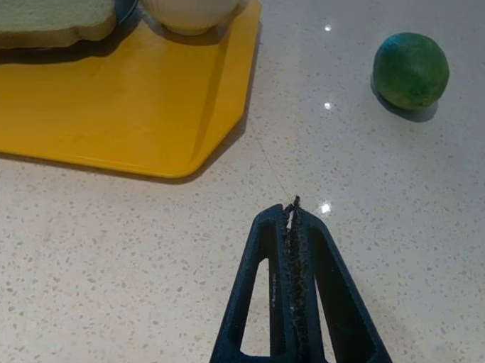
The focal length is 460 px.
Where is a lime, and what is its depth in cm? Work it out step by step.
Pixel: (409, 60)
Opposite edges: (374, 59), (447, 83)
Size in pixels = √((447 - 374)² + (83 - 59)²) = 77 px
Real size ≈ 7.1 cm
Depth = focal length × real size / size in pixels = 460 × 7.1 / 77 = 42.4 cm
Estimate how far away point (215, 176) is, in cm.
38.7
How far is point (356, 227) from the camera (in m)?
0.375
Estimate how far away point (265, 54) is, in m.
0.469
